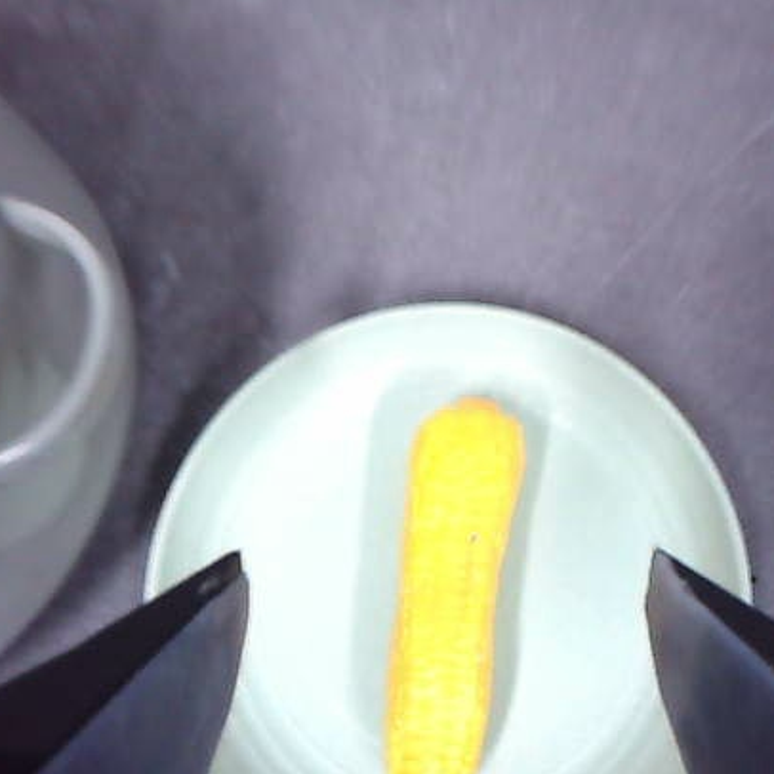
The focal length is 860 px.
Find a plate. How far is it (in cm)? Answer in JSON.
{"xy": [292, 477], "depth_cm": 31.5}
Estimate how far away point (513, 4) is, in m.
0.372
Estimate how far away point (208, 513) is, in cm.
30.1
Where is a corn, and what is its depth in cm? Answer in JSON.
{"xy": [466, 466], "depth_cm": 28.0}
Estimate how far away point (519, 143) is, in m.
0.356
